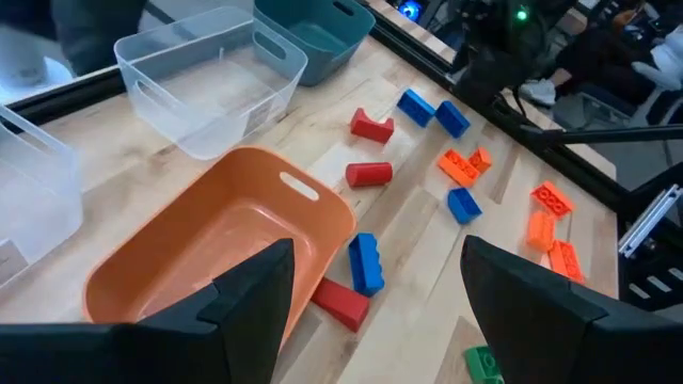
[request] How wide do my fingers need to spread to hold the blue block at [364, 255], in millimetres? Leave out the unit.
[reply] 31
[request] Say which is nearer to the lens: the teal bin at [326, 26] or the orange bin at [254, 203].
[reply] orange bin
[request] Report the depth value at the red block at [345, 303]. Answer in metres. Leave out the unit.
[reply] 0.354
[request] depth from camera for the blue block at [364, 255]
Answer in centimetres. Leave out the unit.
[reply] 37.7
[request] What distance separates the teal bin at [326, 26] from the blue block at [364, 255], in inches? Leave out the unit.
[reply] 19.1
